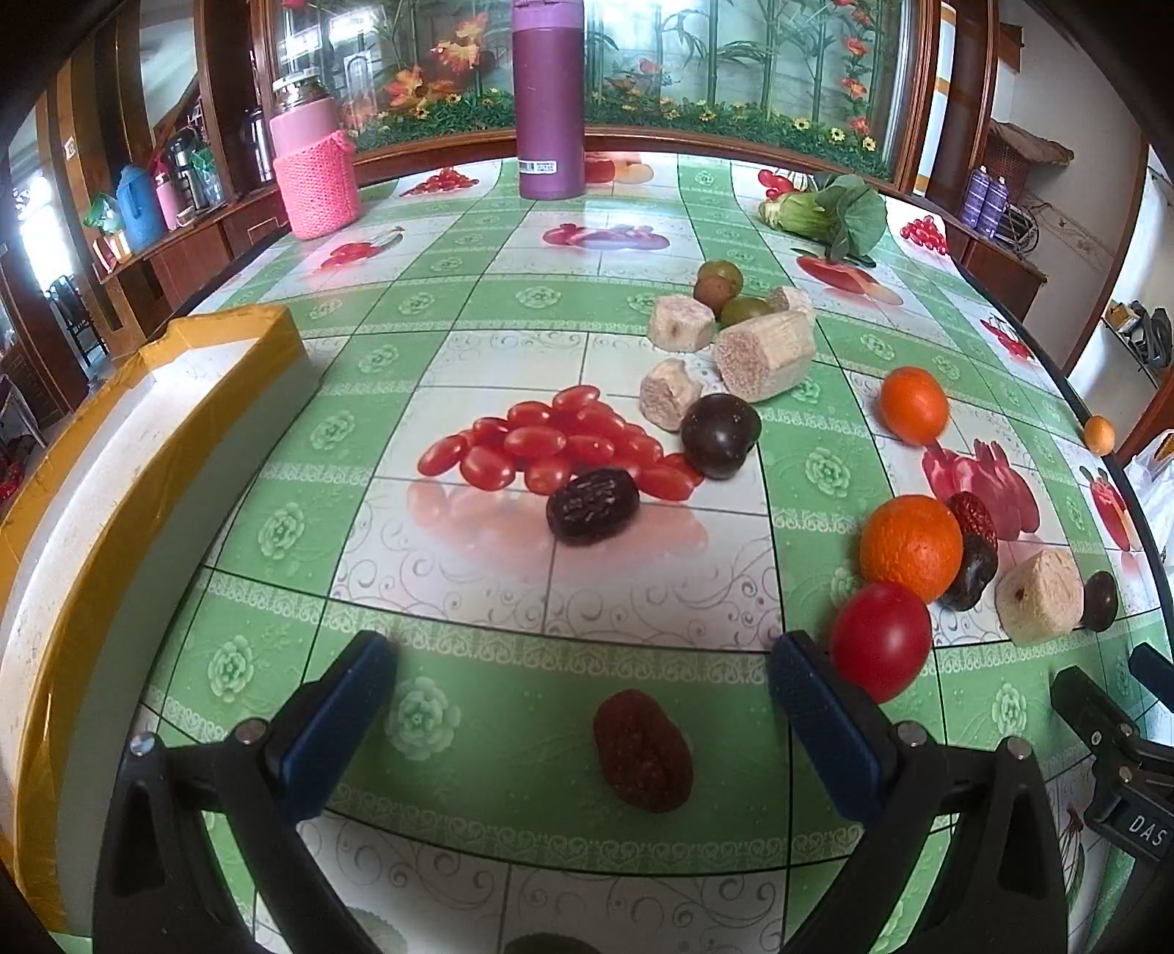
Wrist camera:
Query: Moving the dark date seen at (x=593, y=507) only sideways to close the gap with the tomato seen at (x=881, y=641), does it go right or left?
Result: right
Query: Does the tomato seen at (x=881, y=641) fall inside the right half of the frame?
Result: yes
